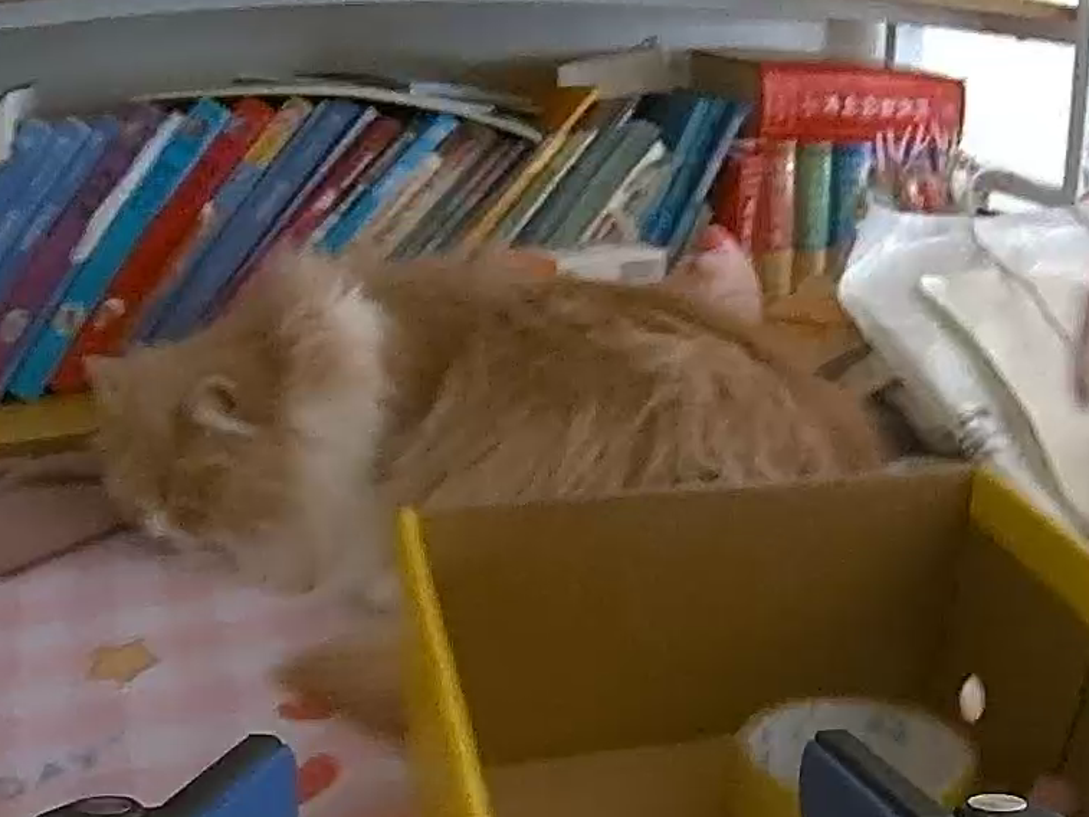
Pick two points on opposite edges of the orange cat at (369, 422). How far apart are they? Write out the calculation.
Real size ≈ 34.8 cm
Edges: (113, 497), (729, 319)
Size in the image = √((729 − 113)² + (497 − 319)²) = 641 px
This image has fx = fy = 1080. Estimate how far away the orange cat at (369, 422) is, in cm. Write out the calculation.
Depth = focal length × real size / size in the image = 1080 × 34.8 / 641 = 58.6 cm
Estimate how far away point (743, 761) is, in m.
0.36
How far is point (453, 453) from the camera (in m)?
0.50
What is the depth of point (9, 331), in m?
0.65
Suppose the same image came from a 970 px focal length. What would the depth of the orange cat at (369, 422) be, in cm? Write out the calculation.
Depth = focal length × real size / size in the image = 970 × 34.8 / 641 = 52.7 cm
